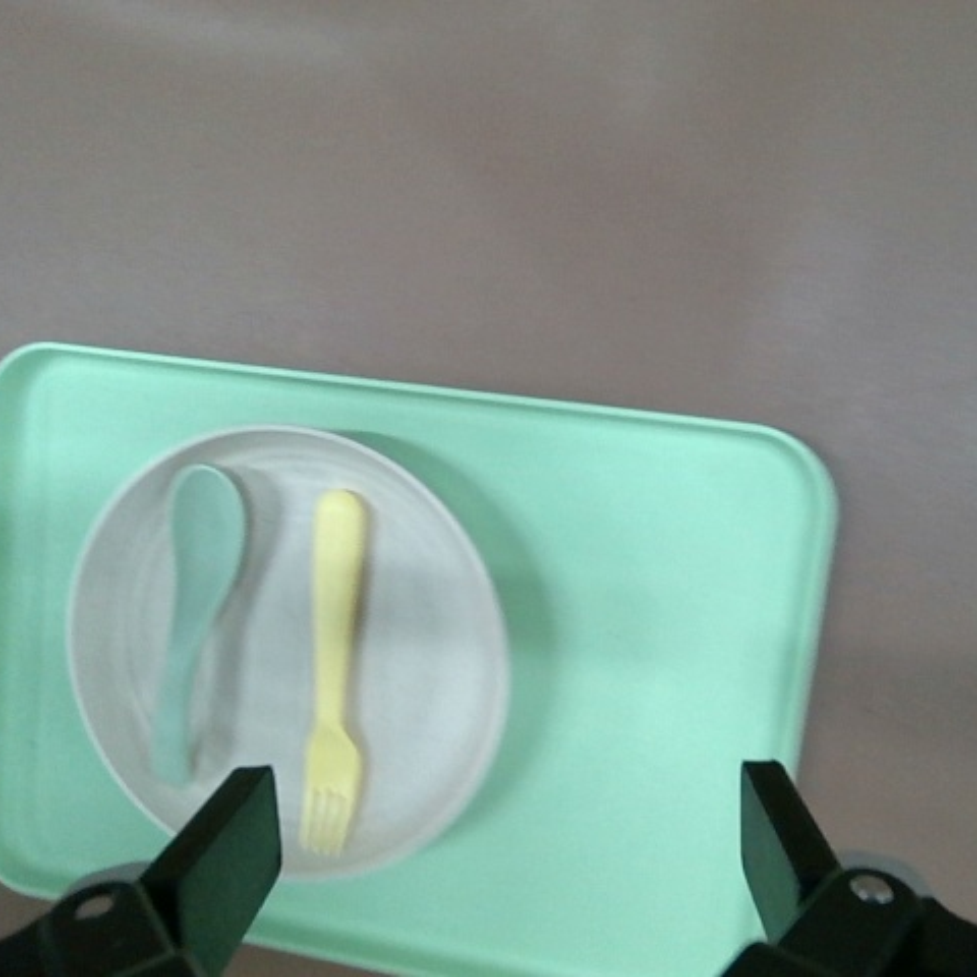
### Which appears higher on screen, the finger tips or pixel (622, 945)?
The finger tips.

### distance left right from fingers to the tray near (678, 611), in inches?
Right by 2.4 in.

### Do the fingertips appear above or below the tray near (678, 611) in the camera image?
Below.

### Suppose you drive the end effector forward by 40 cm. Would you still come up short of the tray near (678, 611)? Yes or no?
No.

